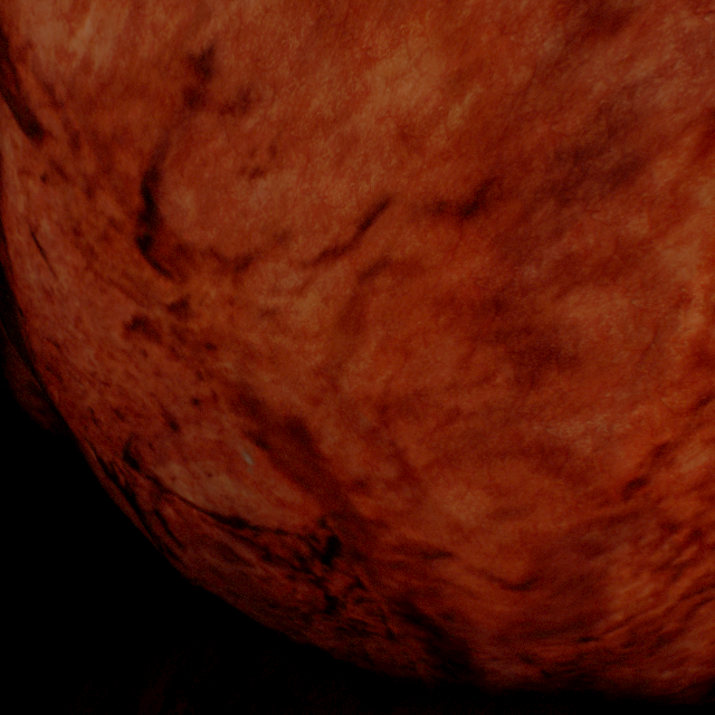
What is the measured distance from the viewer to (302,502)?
2.83 m

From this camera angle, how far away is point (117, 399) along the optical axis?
3.92 metres

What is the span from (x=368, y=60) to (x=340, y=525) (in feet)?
9.39

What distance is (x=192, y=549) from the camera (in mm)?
4293

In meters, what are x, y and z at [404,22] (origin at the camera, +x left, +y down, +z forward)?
(-0.22, -1.52, 1.62)

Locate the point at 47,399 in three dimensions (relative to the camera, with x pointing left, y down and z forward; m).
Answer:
(5.19, 0.70, 5.98)

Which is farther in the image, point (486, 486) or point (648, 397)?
point (486, 486)

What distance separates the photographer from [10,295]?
4680 millimetres

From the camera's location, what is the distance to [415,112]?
169 cm

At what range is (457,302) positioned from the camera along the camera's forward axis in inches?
71.3

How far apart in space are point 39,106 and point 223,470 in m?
3.30

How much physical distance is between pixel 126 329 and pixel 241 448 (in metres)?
1.57

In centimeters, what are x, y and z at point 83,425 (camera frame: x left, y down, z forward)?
(375, 92, 489)

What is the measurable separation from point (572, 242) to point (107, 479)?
6.56 m

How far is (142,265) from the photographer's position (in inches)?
111

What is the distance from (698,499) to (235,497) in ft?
10.9

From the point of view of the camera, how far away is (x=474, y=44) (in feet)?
5.06

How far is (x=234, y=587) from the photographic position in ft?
13.9

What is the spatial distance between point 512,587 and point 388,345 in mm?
1597

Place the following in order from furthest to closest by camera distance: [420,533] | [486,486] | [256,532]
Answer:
[256,532], [420,533], [486,486]

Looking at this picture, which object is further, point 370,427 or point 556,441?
point 370,427

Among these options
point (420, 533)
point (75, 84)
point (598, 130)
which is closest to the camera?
point (598, 130)

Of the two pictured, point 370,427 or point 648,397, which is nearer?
point 648,397
